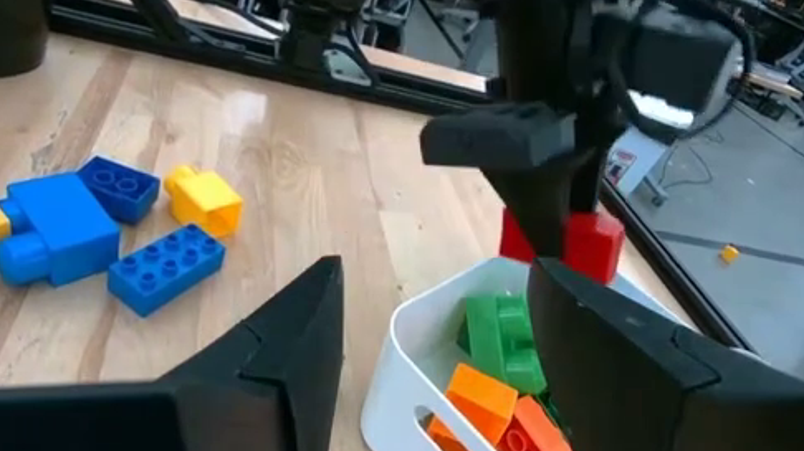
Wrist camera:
1. I'd like to know the width of the blue brick @ (153, 275).
0.034 metres
2. How long is the blue brick @ (153, 275) from one end to the other?
0.064 metres
3. please estimate depth for the blue brick @ (153, 275)
0.314 metres
